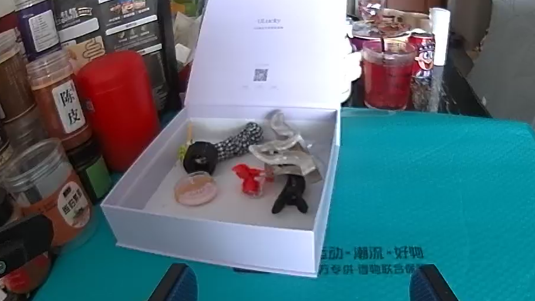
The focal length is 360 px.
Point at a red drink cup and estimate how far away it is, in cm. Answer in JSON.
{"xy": [387, 60], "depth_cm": 52.4}
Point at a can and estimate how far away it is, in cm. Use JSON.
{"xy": [423, 42], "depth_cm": 67.2}
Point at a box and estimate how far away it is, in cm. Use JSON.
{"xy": [273, 31], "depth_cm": 49.5}
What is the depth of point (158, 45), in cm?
52.7
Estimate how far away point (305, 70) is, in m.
0.477
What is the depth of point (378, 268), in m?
0.328
